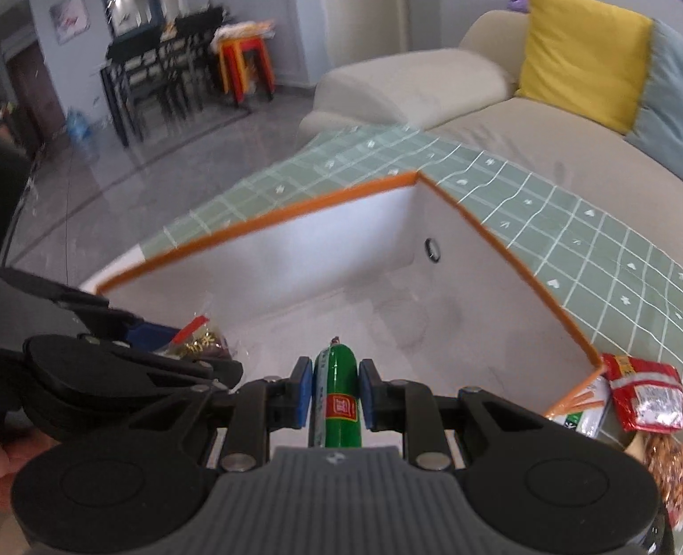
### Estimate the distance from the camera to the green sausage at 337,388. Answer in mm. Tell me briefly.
It's 123 millimetres away.

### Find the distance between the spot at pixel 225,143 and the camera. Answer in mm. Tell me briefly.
It's about 1730 millimetres away.

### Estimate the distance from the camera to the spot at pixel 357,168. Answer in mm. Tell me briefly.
Estimated at 509 millimetres.

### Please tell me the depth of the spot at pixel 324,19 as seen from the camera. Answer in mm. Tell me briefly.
1736 millimetres from the camera.

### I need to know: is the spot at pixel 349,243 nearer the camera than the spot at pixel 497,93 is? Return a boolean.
True

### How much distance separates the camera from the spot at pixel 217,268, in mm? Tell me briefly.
Roughly 258 millimetres.

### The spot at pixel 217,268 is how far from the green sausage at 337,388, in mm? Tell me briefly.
~175 millimetres

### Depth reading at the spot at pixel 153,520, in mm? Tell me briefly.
Around 35 millimetres.

